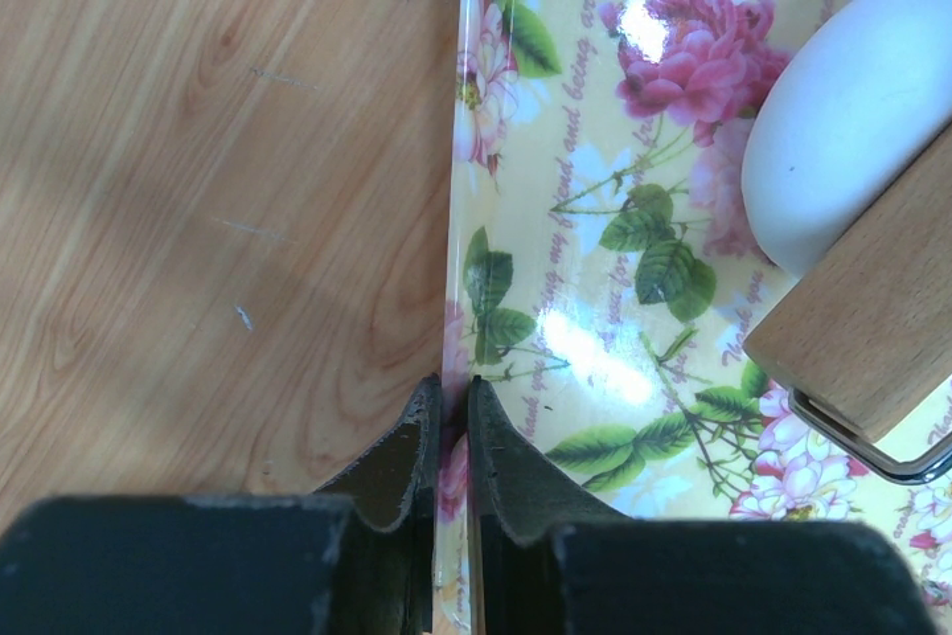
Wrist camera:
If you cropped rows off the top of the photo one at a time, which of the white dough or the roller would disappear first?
the white dough
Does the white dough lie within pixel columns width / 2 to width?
yes
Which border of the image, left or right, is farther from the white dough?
left
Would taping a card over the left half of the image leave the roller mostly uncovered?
yes
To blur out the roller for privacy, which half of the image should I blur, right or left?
right
